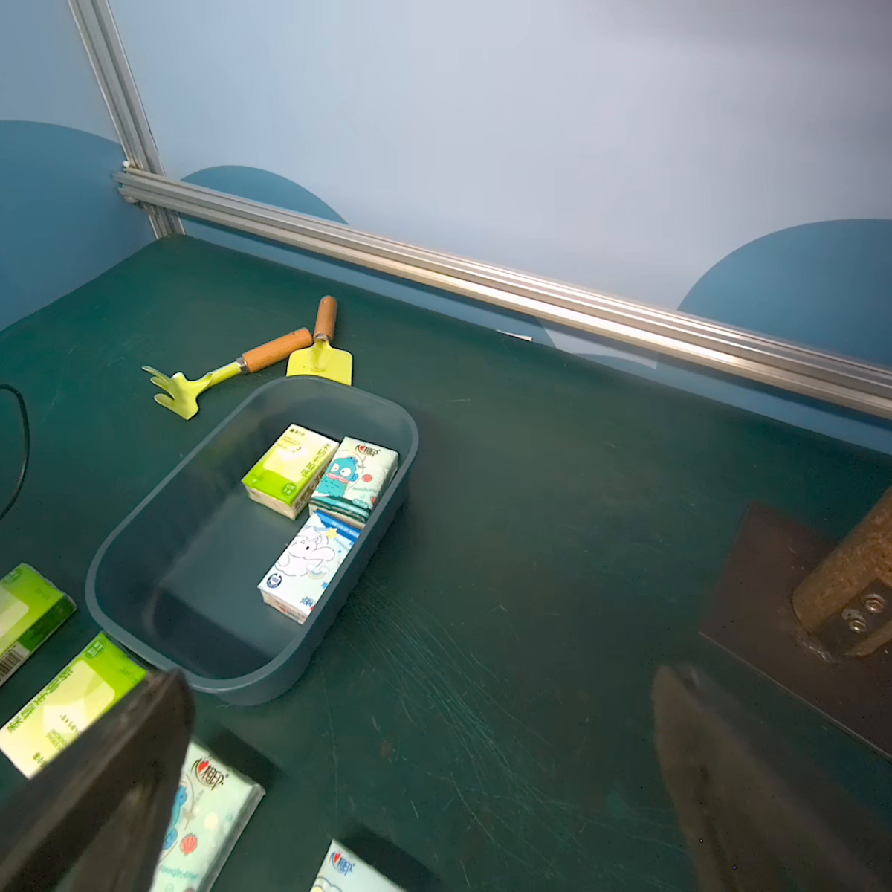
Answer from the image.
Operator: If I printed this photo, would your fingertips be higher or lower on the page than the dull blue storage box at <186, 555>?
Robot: Lower
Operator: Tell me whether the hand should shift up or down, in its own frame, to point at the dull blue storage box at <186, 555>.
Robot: Down
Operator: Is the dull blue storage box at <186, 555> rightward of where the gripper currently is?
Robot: Nope
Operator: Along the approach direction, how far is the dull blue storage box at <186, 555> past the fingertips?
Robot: 10.3 inches
